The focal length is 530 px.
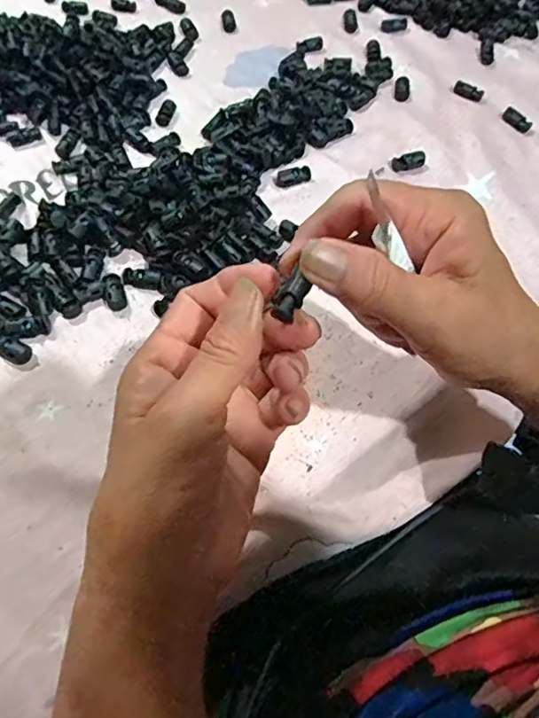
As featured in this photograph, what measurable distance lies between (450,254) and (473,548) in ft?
0.632

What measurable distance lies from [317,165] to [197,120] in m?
0.121

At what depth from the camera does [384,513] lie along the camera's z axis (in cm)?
32.0

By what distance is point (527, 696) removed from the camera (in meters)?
0.224

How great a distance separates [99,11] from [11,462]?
486mm

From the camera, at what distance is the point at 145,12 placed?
22.06 inches

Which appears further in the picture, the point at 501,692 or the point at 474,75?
the point at 474,75

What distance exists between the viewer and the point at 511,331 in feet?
0.708

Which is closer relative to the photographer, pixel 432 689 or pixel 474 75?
pixel 432 689

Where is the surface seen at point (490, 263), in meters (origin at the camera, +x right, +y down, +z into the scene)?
(0.091, -0.039, 0.219)

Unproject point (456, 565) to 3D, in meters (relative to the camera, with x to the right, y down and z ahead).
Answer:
(0.112, 0.123, 0.320)

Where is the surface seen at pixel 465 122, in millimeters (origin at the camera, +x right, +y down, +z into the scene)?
(173, -208, 469)

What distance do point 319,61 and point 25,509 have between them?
0.466 meters

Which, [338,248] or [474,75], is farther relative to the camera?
[474,75]

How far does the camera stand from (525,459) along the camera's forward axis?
0.308 metres

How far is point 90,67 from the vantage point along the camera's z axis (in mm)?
474

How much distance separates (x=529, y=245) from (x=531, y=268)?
0.020 metres

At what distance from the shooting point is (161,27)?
53.6 centimetres

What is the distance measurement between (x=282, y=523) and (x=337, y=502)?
35 mm

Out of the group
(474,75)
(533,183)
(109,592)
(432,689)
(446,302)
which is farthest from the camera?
(474,75)

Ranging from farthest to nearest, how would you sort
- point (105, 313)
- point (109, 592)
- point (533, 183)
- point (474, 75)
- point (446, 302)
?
1. point (474, 75)
2. point (533, 183)
3. point (105, 313)
4. point (446, 302)
5. point (109, 592)

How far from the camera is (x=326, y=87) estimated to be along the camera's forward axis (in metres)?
0.491

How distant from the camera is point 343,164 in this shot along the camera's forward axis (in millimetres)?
444
